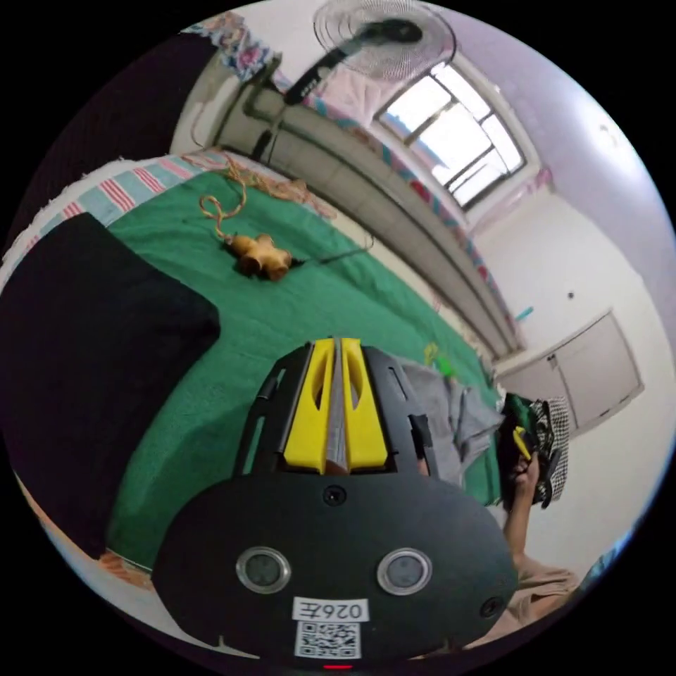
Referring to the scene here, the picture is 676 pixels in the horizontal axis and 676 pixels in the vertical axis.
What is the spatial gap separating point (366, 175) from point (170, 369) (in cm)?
138.1

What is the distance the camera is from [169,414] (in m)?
0.17

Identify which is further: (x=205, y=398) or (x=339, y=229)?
(x=339, y=229)

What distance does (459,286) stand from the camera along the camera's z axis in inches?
65.78

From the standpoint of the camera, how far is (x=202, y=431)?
19.3 centimetres

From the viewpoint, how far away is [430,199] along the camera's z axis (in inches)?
41.34

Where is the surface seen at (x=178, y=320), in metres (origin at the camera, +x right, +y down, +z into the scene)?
(-0.202, -0.029, 0.198)

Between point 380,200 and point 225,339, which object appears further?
point 380,200

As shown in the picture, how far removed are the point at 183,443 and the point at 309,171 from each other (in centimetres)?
144.1

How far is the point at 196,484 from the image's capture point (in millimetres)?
157

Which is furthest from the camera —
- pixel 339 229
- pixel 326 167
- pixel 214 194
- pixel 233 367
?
pixel 326 167

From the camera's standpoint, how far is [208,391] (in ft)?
0.72

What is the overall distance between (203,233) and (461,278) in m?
1.94

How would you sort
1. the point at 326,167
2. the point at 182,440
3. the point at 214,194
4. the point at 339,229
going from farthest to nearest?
the point at 326,167
the point at 339,229
the point at 214,194
the point at 182,440

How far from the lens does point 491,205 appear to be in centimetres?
280.2

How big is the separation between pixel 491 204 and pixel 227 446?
5.19 meters

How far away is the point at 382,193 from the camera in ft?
3.50

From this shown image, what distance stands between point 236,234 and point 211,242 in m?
0.08

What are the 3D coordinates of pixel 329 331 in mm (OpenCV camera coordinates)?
(-21, -27, 408)

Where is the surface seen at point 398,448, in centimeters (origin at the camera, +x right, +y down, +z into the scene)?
(2.1, 3.8, 6.4)

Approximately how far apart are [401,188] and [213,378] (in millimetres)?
1435

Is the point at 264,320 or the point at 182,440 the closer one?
the point at 182,440

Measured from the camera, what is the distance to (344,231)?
71.5cm
